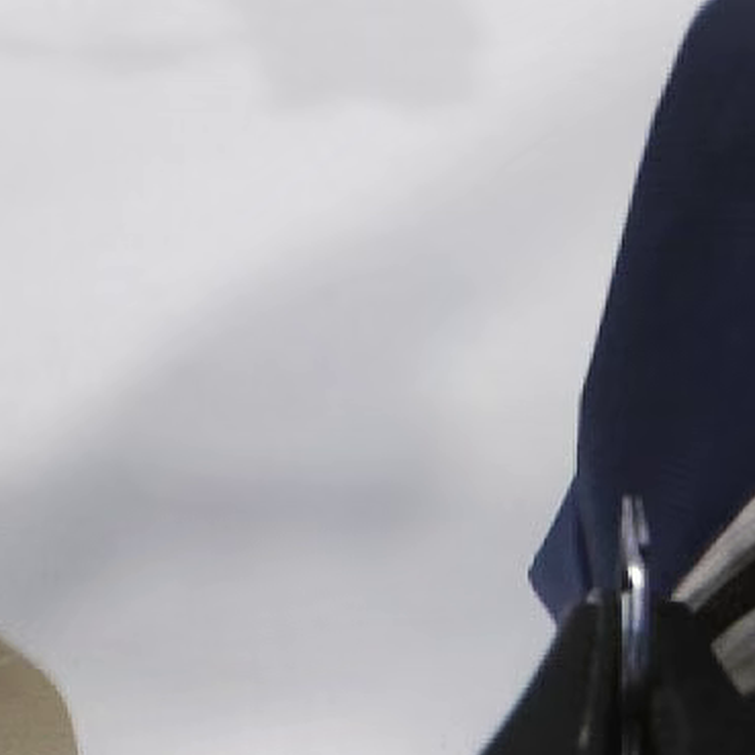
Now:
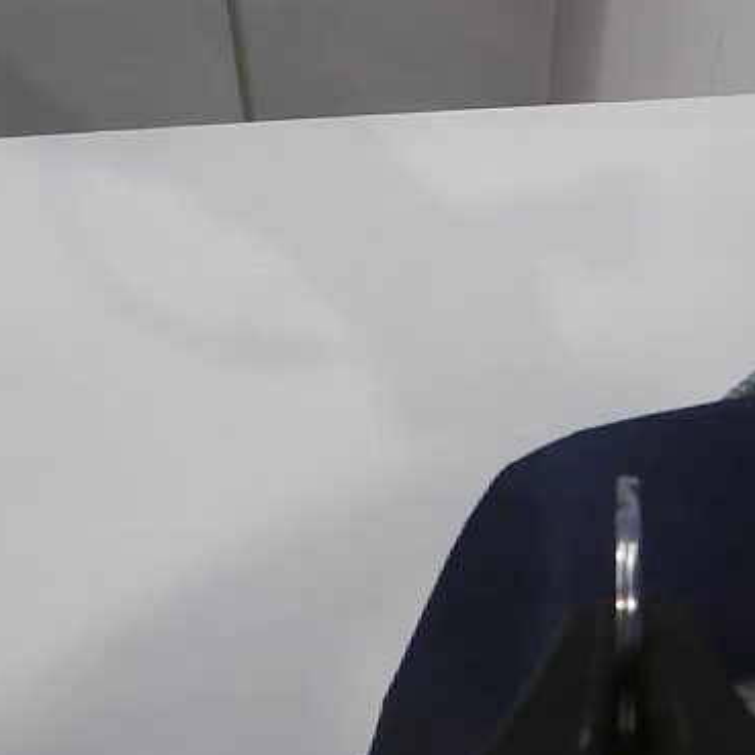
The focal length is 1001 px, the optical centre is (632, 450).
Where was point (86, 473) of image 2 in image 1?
[124, 204]
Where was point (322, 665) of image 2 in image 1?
[416, 363]
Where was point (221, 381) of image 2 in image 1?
[251, 103]
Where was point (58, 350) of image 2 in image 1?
[68, 91]
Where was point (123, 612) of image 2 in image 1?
[192, 332]
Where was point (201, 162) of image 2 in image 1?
out of view
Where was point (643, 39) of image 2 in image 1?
out of view
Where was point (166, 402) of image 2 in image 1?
[195, 128]
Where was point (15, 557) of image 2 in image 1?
[64, 290]
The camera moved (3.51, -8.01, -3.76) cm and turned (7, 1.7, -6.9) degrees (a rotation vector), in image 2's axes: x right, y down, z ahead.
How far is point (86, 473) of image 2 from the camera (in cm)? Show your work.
Match in image 1: (124, 204)
Lens distortion: small
Without the rotation = (124, 204) rotated by (-7, -1.7, 6.9) degrees = (126, 268)
Shift in y = 268 - 473 = -205 px
Pixels from centre = 268 - 450 = -182 px
Depth = (focal length × move down - pixels from centre × move ahead) / shift = (1001 × (-8.01) - (-182) × (-3.76)) / (-205) = (-8018.01 - 684.32) / (-205) = -8702.33 / (-205) = 42.5 cm
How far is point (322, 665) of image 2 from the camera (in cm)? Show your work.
Match in image 1: (416, 363)
Lens distortion: small
Without the rotation = (416, 363) rotated by (-7, -1.7, 6.9) degrees = (391, 458)
Shift in y = 458 - 665 = -207 px
Pixels from centre = 458 - 450 = 8 px
Depth = (focal length × move down - pixels from centre × move ahead) / shift = (1001 × (-8.01) - 8 × (-3.76)) / (-207) = (-8018.01 - (-30.08)) / (-207) = -7987.93 / (-207) = 38.6 cm
